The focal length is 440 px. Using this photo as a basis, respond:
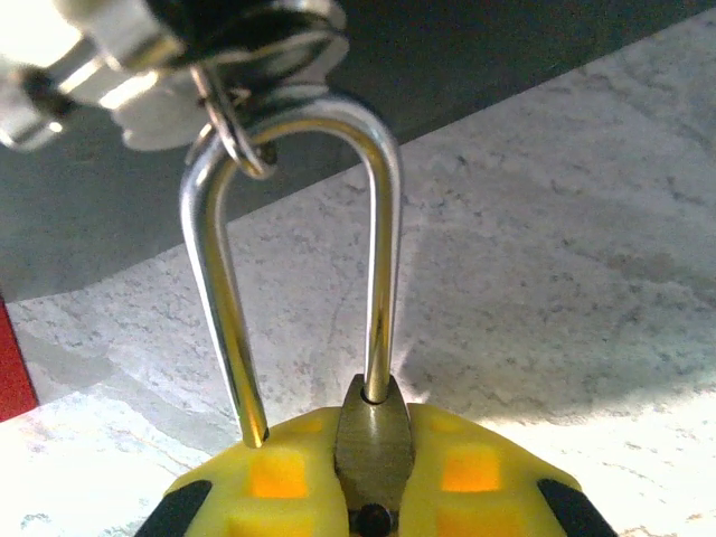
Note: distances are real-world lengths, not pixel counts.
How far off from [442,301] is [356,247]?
0.022 metres

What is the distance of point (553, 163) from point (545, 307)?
0.089ft

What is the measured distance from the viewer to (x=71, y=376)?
0.140m

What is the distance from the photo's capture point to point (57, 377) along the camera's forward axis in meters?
0.143

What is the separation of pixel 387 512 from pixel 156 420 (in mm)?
89

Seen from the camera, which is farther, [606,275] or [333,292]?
[333,292]

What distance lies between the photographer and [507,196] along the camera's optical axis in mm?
85

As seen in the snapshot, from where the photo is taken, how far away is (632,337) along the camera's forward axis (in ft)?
0.263

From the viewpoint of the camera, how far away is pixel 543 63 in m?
0.078

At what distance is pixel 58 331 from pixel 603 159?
0.521 feet

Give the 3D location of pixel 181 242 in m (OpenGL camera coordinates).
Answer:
(-0.048, 0.007, -0.116)

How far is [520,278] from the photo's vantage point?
0.282 ft

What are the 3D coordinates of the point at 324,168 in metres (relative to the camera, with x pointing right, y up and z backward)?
(-0.008, 0.022, -0.096)

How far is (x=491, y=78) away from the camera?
0.266 feet

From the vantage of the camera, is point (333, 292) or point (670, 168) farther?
point (333, 292)

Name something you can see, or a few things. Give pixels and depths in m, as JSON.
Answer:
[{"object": "silvery key", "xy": [112, 67], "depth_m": 0.041}, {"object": "brass padlock", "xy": [376, 442], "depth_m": 0.076}]

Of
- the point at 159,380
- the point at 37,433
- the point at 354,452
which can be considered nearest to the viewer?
the point at 354,452

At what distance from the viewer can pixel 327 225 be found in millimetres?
100
